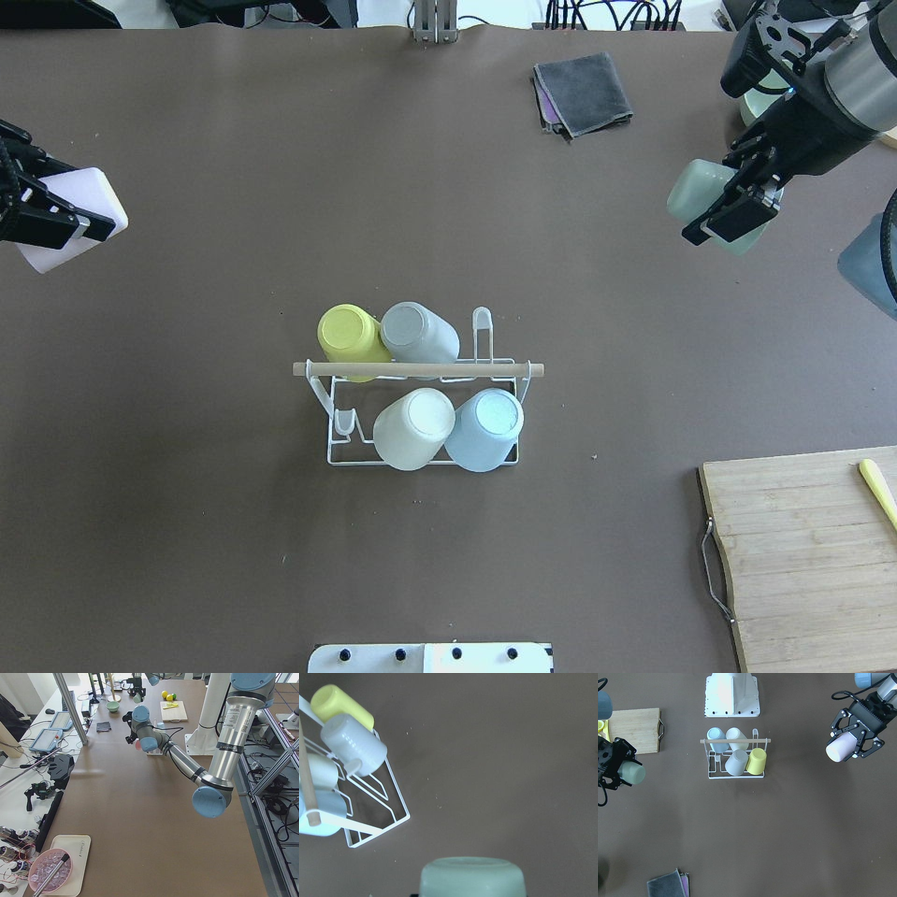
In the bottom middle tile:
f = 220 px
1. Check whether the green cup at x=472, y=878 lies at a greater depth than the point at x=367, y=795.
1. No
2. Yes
1. No
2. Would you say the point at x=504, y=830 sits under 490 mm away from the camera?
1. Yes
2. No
1. Yes
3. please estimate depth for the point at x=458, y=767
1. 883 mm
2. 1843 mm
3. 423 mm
3. 423 mm
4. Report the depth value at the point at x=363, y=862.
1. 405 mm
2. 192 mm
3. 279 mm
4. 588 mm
1. 405 mm
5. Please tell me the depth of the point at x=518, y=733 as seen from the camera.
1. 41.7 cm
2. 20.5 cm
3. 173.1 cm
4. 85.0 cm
1. 41.7 cm
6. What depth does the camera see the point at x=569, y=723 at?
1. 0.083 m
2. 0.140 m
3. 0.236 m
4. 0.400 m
4. 0.400 m
